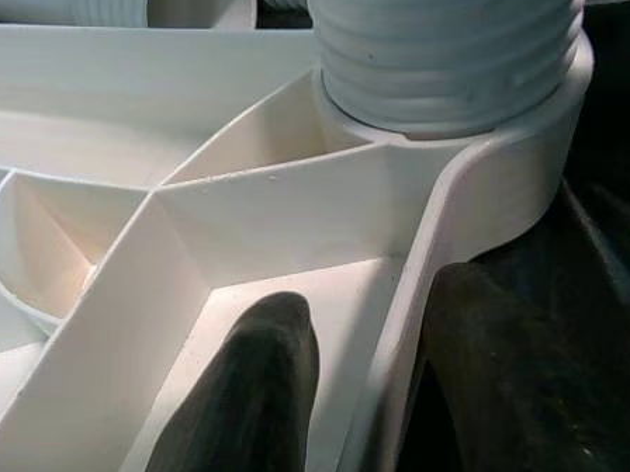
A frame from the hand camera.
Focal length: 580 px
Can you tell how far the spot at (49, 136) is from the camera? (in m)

0.218 meters

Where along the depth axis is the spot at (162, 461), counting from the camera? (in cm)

6.2 centimeters

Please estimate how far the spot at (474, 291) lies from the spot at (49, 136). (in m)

0.188 meters

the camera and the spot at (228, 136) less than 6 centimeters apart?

Nope

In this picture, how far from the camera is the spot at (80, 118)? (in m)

0.215 meters

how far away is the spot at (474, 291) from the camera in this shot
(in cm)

8.6 centimeters

